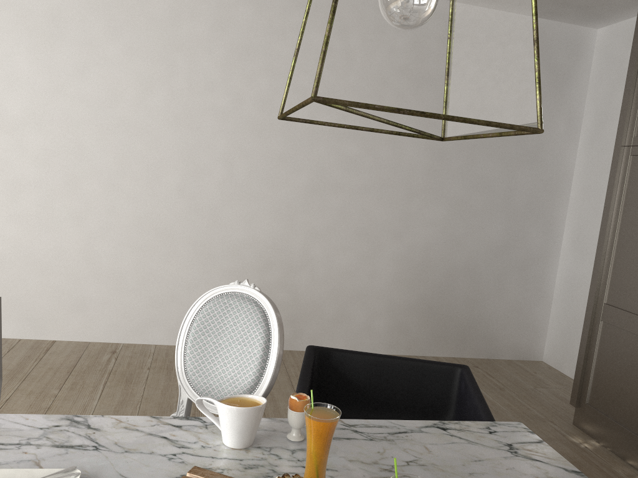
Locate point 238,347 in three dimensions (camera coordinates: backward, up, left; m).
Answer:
(-1.65, -0.32, 0.24)

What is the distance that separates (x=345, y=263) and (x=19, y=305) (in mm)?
2008

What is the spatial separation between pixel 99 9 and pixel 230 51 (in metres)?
0.76

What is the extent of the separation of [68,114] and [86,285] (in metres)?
1.02

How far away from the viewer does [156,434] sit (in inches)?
47.3

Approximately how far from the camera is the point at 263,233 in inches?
139

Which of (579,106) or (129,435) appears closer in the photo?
(129,435)

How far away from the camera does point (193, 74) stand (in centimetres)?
330

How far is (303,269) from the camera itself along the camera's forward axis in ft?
11.8

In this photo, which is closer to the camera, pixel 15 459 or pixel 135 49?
pixel 15 459

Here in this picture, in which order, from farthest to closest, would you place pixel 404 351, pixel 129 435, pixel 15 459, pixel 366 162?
pixel 404 351 > pixel 366 162 > pixel 129 435 > pixel 15 459

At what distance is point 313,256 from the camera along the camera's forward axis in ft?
11.8

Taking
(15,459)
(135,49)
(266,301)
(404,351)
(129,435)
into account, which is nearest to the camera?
(15,459)

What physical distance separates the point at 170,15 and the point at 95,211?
1.24 meters

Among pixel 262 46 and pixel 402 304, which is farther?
pixel 402 304

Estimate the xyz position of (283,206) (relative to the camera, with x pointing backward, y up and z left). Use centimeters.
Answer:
(-352, 20, 22)

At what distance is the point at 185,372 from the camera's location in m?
1.70

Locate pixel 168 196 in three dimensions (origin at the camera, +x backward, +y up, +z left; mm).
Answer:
(-3374, 257, 919)

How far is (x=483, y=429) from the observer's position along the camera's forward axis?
142cm

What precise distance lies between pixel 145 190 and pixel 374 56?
1653 mm

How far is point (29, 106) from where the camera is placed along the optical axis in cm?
315

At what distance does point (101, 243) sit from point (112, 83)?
95cm

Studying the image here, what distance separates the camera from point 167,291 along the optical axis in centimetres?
345
